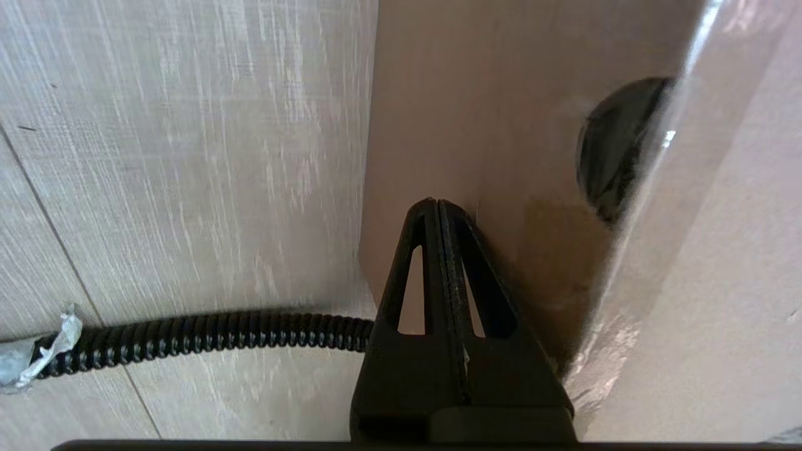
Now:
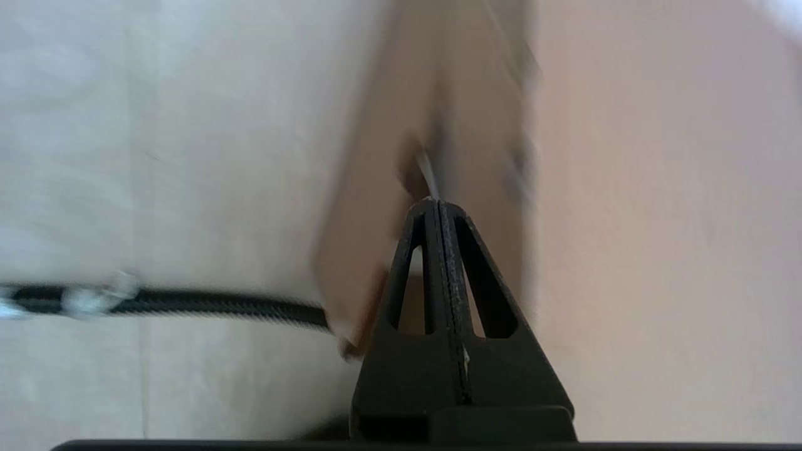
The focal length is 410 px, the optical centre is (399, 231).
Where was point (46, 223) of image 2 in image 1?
out of view
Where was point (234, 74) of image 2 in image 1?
out of view
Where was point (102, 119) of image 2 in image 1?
out of view
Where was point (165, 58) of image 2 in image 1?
out of view
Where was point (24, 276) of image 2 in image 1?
out of view
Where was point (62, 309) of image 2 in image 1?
out of view
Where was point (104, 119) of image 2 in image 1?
out of view
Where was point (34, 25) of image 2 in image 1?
out of view
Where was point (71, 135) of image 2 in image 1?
out of view
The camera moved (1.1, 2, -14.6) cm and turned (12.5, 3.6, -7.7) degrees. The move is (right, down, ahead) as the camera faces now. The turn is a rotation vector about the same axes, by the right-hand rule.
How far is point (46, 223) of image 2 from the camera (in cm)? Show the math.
Same point in image 1: out of view, so can't triangulate
Depth by eye ≈ 32.0 cm
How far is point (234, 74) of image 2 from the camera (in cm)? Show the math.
Same point in image 1: out of view, so can't triangulate
Depth by eye ≈ 32.6 cm
